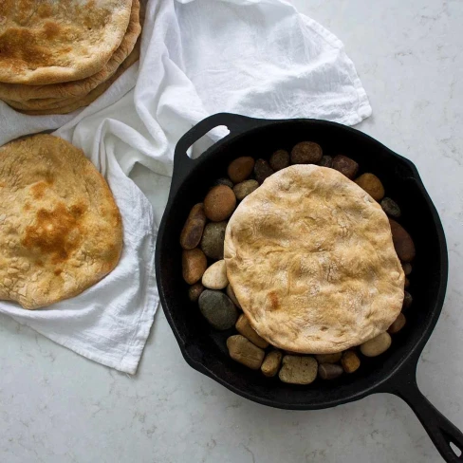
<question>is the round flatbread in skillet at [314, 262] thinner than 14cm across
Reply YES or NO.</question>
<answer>NO</answer>
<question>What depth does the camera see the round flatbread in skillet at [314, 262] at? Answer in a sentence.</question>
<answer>The round flatbread in skillet at [314, 262] appears at a camera distance of 84.1cm.</answer>
